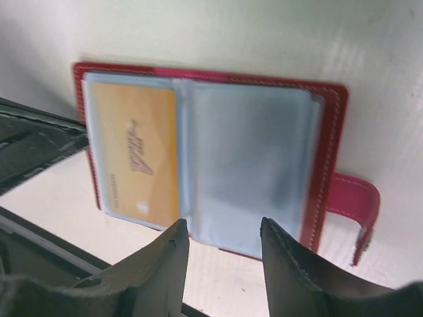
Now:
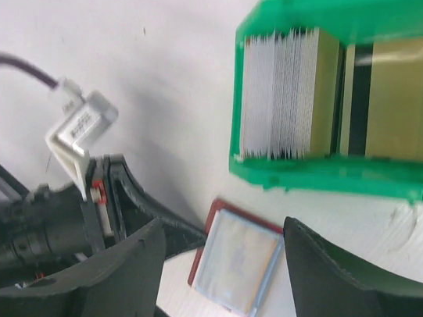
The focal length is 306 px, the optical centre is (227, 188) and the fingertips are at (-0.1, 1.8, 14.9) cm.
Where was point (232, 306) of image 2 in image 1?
[156, 223]
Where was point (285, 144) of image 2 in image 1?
out of view
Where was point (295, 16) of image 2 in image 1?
out of view
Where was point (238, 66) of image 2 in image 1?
out of view
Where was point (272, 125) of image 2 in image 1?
out of view
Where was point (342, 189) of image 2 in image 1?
out of view
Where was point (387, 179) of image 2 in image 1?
out of view
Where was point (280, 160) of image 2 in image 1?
out of view
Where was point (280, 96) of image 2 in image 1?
out of view
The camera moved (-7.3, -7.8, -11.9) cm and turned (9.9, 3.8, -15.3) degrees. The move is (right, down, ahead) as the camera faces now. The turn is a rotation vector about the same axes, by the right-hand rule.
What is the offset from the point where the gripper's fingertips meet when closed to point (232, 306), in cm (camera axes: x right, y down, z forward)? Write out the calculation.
In image 1: (156, 223)
Lens distortion: small
Corrected for the turn = (156, 223) rotated by (-9.9, -3.8, 15.3) degrees = (118, 255)
Shift in x = 118 - 232 = -114 px
Pixels from centre = 118 - 227 = -109 px
Depth = (focal length * move right - pixels from centre * move ahead) / shift = (306 * (-7.3) - (-109) * (-11.9)) / (-114) = (-2233.8 - 1297.1) / (-114) = -3530.9 / (-114) = 31.0 cm
Right of the camera = (x - centre x) * depth / focal length = (232 - 227) * 31.0 / 306 = 0.5 cm
Down from the camera = (y - centre y) * depth / focal length = (306 - 188) * 31.0 / 306 = 12.0 cm
From the fingertips = (right, down, depth) - fingertips = (0.5, 12.0, 31.0) - (-0.1, 1.8, 14.9) = (0.6, 10.2, 16.1) cm
If I closed now, would that point be between the fingertips? no
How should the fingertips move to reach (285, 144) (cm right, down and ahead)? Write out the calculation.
In image 1: out of view, so can't triangulate
Depth ~ 21.7 cm
Right of the camera = (x - centre x) * depth / focal length = (285 - 227) * 21.7 / 306 = 4.1 cm
Down from the camera = (y - centre y) * depth / focal length = (144 - 188) * 21.7 / 306 = -3.1 cm
From the fingertips = (right, down, depth) - fingertips = (4.1, -3.1, 21.7) - (-0.1, 1.8, 14.9) = (4.2, -4.9, 6.8) cm
If I closed now, would that point be between the fingertips? no
